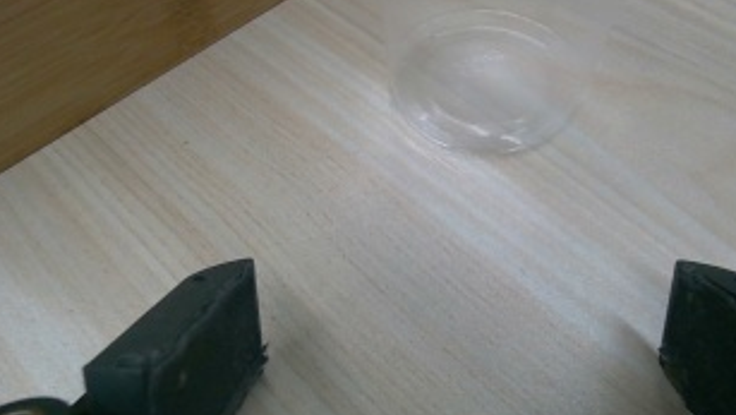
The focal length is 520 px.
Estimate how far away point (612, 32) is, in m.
0.150
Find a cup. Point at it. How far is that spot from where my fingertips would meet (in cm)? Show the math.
Where the fingertips would meet: pixel (457, 284), depth: about 11.2 cm
Cup: pixel (490, 80), depth: about 14.0 cm
Ahead = object depth - fingertip depth = 14.0 - 11.2 = 2.8 cm
Right of the fingertips: about 1.1 cm
Down from the fingertips: about -5.3 cm
Distance = sqrt(ahead^2 + right^2 + down^2) = sqrt(2.8^2 + 1.1^2 + (-5.3)^2) = 6.1 cm
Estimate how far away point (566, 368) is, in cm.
10.2
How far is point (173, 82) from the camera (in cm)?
14.0
